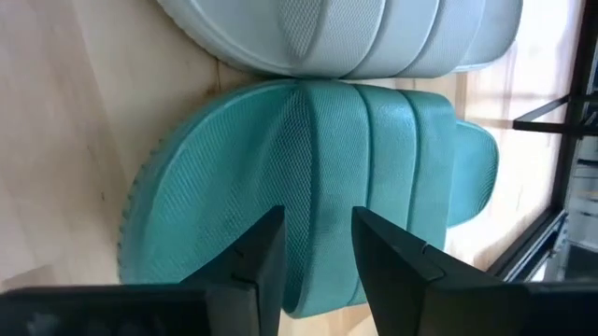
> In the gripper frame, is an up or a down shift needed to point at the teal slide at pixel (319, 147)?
It's up.
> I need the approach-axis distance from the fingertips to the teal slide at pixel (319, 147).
0.5 cm in the pointing direction.
